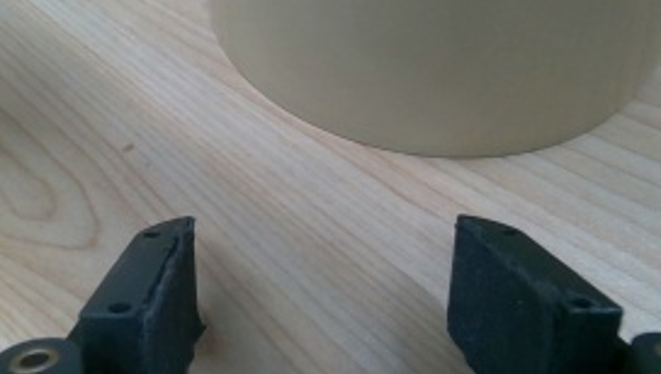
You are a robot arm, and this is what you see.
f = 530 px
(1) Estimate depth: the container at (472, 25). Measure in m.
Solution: Its depth is about 0.102 m.
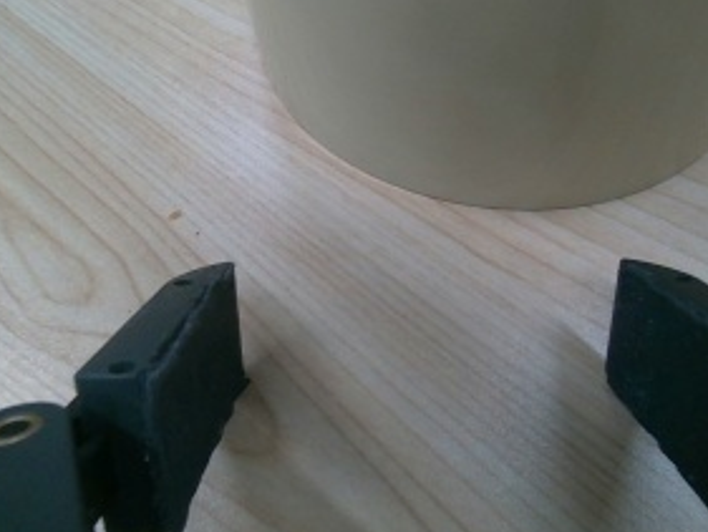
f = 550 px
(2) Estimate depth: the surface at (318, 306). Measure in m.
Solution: Its depth is about 0.112 m.
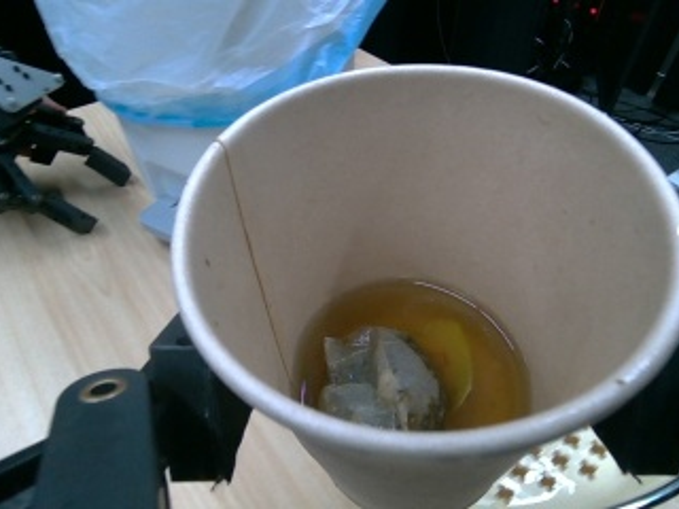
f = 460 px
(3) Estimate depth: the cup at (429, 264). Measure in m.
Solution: Its depth is about 0.139 m.
